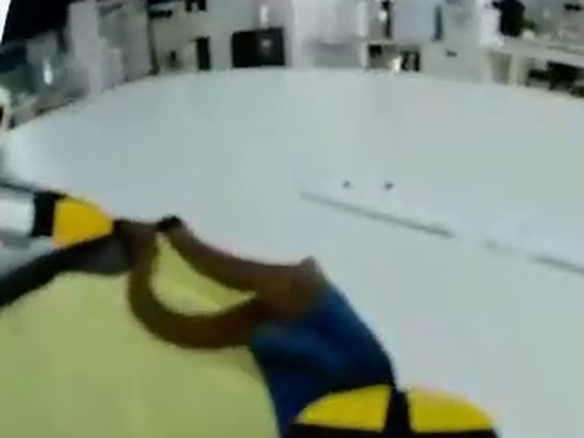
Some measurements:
distance camera to point (350, 20): 2.24 m.
point (187, 325) observed depth: 0.18 m.
point (297, 103) or point (368, 375) in front: Point (368, 375).
Distance (point (439, 71), point (187, 325)): 2.19 m.
point (439, 71) z distance from camera: 1.95 m.
farther from viewpoint point (190, 240) vs point (501, 424): Point (190, 240).
3D dist point (190, 240) to point (501, 424): 0.20 m.
